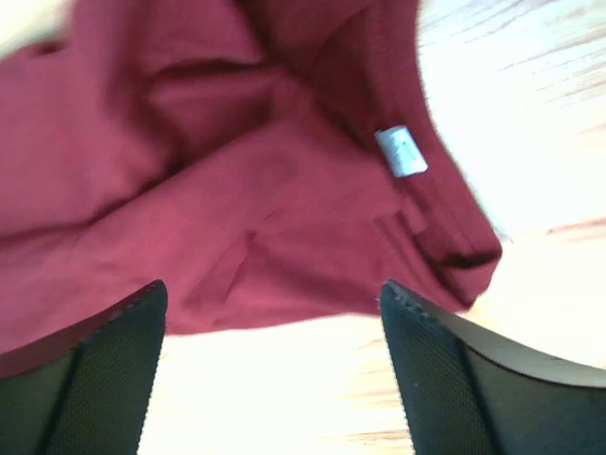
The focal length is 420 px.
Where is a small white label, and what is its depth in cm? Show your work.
Position in the image: (400, 149)
Opposite edges: (389, 128), (413, 174)
Size in the image = √((413 − 389)² + (174 − 128)²) = 52 px
True size ≈ 2.7 cm
Depth = focal length × true size ÷ size in the image = 420 × 2.7 ÷ 52 = 21.8 cm
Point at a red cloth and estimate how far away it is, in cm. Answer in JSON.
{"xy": [187, 143], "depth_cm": 23.8}
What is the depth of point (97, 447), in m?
0.09
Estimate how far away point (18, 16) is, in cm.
22.1
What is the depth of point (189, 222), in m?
0.23
